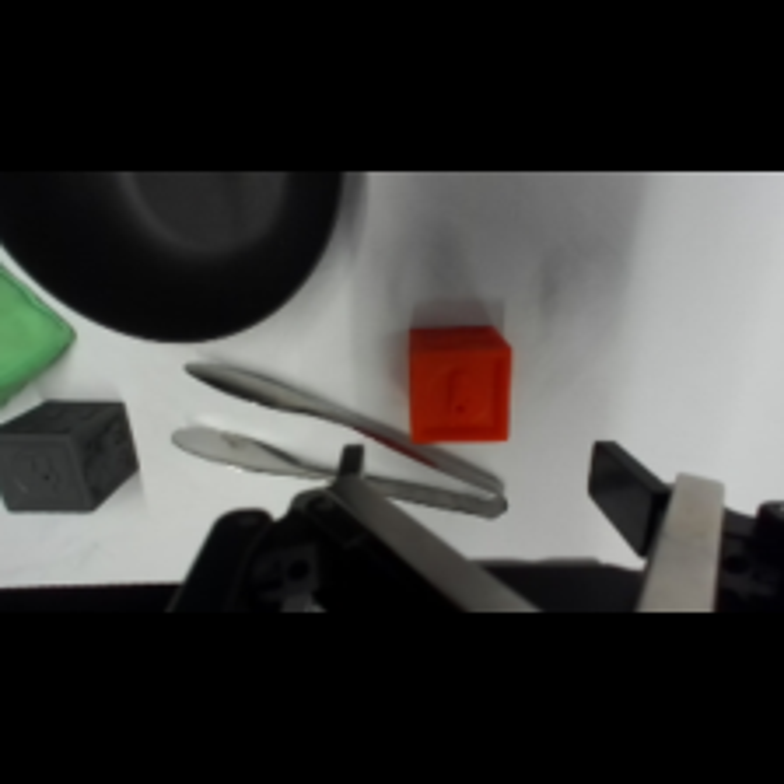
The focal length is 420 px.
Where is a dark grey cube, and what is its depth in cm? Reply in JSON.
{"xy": [54, 456], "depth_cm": 25.2}
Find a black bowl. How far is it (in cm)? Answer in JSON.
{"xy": [176, 257], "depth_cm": 25.2}
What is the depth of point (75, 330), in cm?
27.6
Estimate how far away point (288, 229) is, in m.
0.242
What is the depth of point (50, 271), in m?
0.208
